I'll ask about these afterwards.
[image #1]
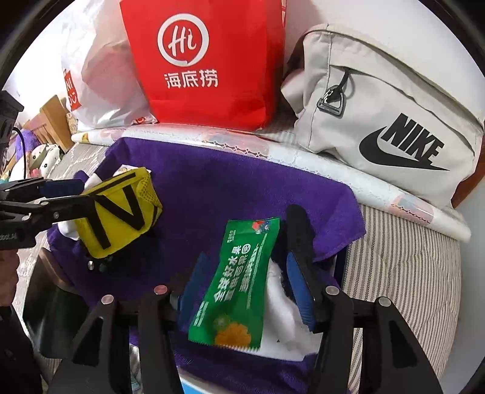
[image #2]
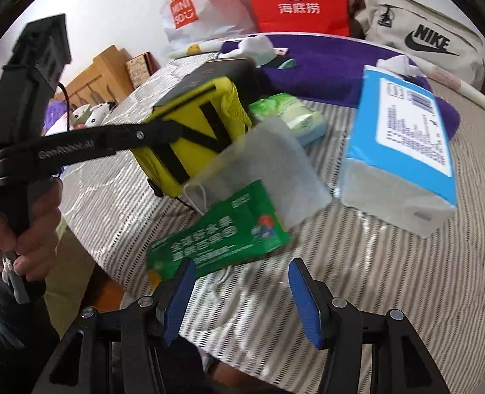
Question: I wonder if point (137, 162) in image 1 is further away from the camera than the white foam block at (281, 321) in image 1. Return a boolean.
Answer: true

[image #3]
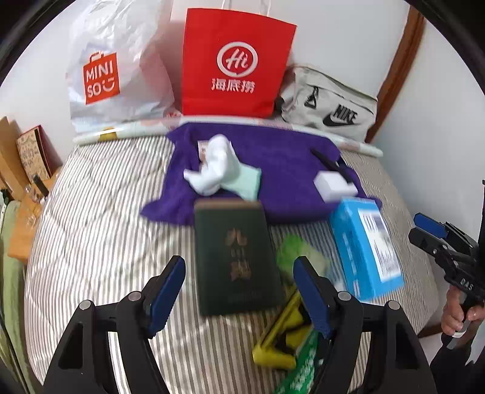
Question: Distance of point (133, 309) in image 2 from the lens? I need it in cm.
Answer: approx. 6.6 cm

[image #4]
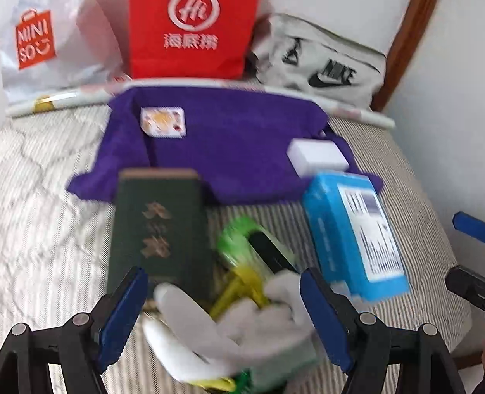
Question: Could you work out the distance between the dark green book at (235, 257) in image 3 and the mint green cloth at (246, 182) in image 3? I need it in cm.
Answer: approx. 14.3 cm

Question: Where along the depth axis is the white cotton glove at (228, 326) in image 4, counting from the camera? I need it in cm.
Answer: approx. 14.0 cm

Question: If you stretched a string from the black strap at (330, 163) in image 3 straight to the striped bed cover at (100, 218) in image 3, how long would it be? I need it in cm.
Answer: approx. 43.8 cm

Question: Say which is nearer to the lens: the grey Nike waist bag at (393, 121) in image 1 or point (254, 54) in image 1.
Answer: the grey Nike waist bag at (393, 121) in image 1

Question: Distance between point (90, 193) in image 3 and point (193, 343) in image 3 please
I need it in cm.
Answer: approx. 27.9 cm

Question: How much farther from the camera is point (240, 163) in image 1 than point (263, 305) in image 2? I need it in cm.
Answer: 6.8 cm

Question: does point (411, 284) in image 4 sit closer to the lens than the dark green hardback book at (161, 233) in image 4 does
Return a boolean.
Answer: false

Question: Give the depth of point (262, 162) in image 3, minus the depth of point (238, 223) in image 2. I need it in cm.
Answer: 18.3 cm

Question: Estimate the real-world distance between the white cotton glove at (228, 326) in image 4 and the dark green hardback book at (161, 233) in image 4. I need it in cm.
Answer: approx. 8.5 cm

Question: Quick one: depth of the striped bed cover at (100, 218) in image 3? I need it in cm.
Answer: approx. 22.2 cm

